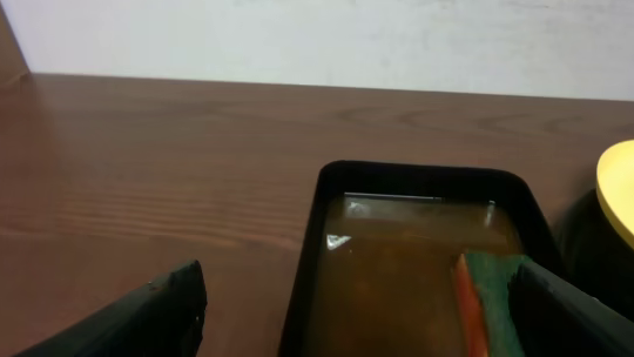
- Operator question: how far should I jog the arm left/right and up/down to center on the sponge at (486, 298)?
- 3.3 inches right, then 4.9 inches down
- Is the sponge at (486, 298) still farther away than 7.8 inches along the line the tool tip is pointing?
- no
